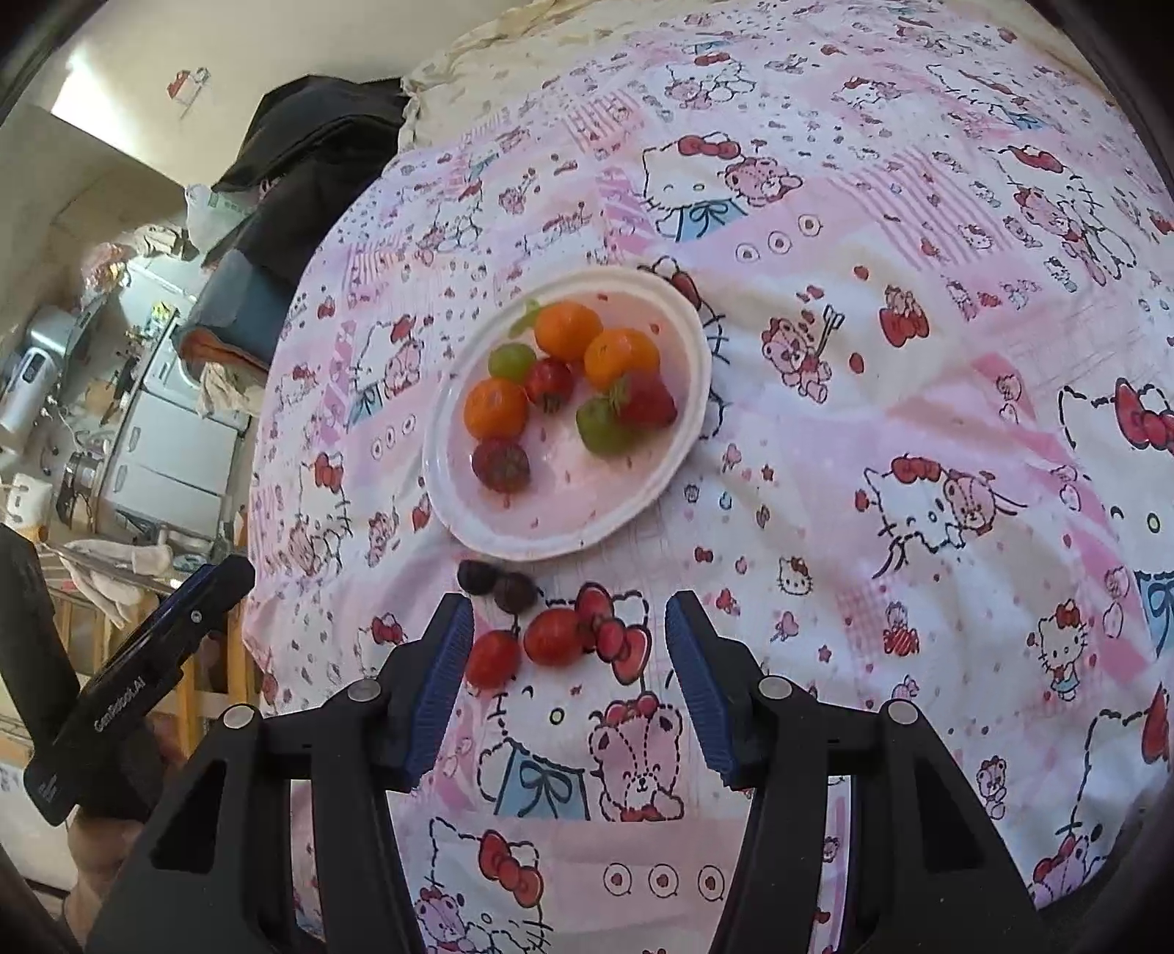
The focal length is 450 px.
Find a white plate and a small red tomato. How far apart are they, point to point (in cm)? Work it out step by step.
White plate: at (681, 346), depth ≈ 24.1 cm
Small red tomato: at (549, 381), depth ≈ 27.2 cm
Offset across the image ≈ 7.6 cm
Depth offset = 27.2 − 24.1 = 3.1 cm
Total distance = √(offset across the image² + depth offset²) = √(7.6² + 3.1²) = 8.2 cm
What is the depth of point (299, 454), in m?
0.398
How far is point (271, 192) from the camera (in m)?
0.599
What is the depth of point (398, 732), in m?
0.064
